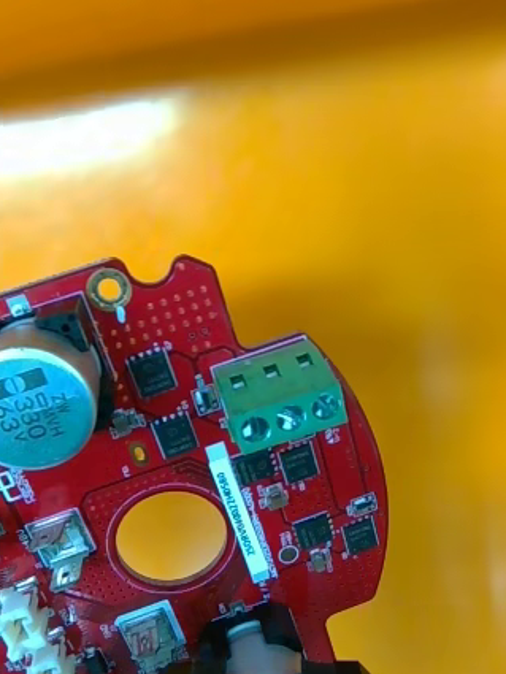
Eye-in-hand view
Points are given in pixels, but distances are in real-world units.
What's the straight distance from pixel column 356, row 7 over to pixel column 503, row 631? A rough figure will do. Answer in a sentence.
Pixel column 356, row 7 and pixel column 503, row 631 sit about 164 mm from each other.

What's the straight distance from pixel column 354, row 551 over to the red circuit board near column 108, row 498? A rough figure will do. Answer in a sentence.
Pixel column 354, row 551 and the red circuit board near column 108, row 498 sit about 44 mm from each other.

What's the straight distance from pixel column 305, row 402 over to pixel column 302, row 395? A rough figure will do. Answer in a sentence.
Pixel column 305, row 402 and pixel column 302, row 395 sit about 1 mm from each other.

